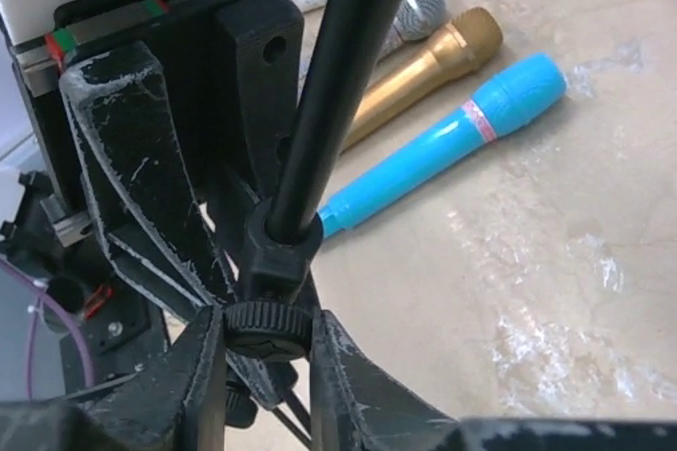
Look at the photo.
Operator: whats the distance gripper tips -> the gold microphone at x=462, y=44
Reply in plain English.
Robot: The distance from the fingertips to the gold microphone at x=462, y=44 is 15.4 in.
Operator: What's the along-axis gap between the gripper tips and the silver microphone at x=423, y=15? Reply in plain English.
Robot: In the gripper's forward direction, the gap from the tips to the silver microphone at x=423, y=15 measures 15.6 in.
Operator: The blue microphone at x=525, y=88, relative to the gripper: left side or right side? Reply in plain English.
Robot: From the hand's current position, the blue microphone at x=525, y=88 is to the right.
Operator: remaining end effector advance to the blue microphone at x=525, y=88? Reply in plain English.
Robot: The approach depth from the fingertips to the blue microphone at x=525, y=88 is about 11.0 in.
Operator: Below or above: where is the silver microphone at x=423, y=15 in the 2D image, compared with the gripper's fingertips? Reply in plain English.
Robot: The silver microphone at x=423, y=15 appears above the gripper's fingertips in the 2D image.
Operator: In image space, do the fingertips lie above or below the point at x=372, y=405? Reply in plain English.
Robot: The fingertips appear above the point at x=372, y=405 in the photo.
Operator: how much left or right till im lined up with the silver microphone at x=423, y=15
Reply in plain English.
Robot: Taken left-right from the claw, the silver microphone at x=423, y=15 is located 5.1 in right.
